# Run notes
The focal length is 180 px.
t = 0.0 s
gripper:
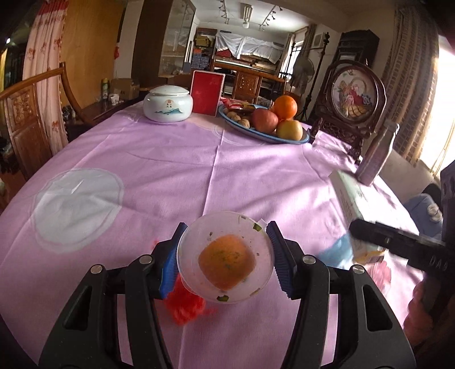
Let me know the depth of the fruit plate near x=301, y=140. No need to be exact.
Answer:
0.49 m
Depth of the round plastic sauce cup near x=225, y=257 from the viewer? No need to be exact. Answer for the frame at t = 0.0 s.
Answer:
0.09 m
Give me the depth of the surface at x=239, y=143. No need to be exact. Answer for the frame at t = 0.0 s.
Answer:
0.40 m
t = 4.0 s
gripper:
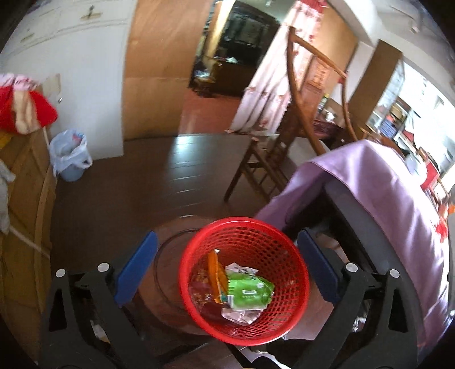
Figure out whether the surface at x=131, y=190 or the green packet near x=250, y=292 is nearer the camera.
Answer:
The green packet near x=250, y=292
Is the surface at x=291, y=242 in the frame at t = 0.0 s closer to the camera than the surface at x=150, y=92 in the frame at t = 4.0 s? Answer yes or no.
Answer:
Yes
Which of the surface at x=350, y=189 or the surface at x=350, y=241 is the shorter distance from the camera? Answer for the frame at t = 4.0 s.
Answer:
The surface at x=350, y=189
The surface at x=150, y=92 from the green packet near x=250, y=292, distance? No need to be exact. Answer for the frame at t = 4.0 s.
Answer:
1.39 m
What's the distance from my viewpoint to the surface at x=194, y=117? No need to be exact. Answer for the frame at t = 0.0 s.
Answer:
0.49 m
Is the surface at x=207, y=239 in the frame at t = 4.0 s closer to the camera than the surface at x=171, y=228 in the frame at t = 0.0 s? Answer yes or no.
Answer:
No
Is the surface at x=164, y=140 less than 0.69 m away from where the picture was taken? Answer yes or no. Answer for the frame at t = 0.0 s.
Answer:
Yes
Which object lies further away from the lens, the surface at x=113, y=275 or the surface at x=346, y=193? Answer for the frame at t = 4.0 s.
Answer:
The surface at x=346, y=193
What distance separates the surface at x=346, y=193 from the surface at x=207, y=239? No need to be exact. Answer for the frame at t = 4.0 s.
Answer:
0.25 m
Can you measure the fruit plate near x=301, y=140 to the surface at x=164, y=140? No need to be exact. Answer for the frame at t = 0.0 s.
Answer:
0.38 m
